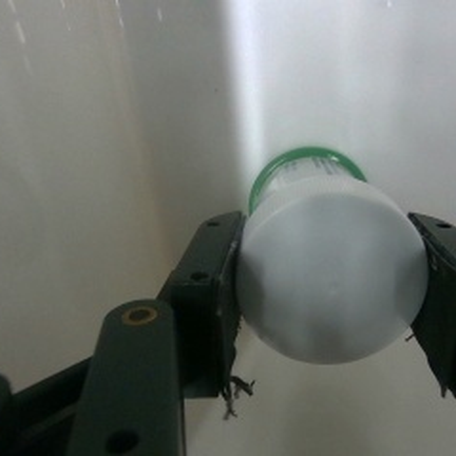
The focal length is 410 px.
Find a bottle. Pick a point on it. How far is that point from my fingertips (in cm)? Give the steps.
Where the fingertips would meet: at (315, 251), depth ~ 11.2 cm
Bottle: at (331, 270), depth ~ 8.3 cm
Ahead = object depth - fingertip depth = 8.3 - 11.2 = -2.9 cm
Right of the fingertips ~ 0.1 cm
Down from the fingertips ~ 0.2 cm
Distance = sqrt(ahead**2 + right**2 + down**2) = sqrt((-2.9)**2 + 0.1**2 + 0.2**2) = 2.9 cm
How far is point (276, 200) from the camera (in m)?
0.085
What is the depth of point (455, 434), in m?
0.190
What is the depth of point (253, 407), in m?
0.188
